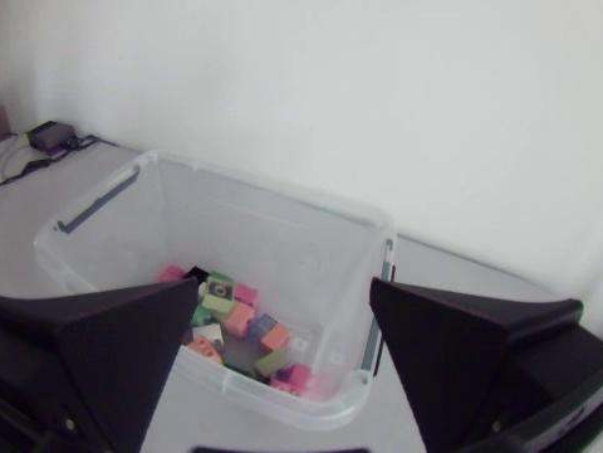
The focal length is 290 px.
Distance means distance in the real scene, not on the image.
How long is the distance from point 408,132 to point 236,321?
0.365 m

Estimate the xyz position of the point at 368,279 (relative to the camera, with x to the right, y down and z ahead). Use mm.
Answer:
(60, 48, 246)

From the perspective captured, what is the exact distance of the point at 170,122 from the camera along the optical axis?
567mm

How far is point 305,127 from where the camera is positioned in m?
0.469

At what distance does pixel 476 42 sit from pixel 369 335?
1.311 ft

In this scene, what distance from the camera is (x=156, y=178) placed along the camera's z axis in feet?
0.986

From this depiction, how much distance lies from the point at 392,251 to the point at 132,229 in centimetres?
27.7

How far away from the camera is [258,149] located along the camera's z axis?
1.735ft

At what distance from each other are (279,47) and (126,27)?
41.1 centimetres

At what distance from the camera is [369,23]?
32.8 centimetres

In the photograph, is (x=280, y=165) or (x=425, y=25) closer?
(x=425, y=25)

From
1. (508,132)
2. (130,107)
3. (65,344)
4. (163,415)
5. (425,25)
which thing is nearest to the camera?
(65,344)

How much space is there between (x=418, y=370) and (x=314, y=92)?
440 millimetres

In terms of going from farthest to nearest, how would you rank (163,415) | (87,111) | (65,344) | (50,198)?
(87,111) → (50,198) → (163,415) → (65,344)

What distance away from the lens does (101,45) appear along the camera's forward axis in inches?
19.60

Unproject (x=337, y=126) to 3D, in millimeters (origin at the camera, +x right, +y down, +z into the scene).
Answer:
(60, -164, 448)

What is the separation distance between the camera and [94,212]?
234 millimetres

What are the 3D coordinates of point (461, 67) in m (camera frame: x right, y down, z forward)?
(0.234, -0.223, 0.316)

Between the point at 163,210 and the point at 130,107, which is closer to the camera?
the point at 163,210

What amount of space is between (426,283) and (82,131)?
106.6 centimetres

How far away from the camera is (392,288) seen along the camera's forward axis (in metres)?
0.091

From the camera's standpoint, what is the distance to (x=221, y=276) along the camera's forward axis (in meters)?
0.353

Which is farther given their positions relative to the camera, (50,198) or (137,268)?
(50,198)
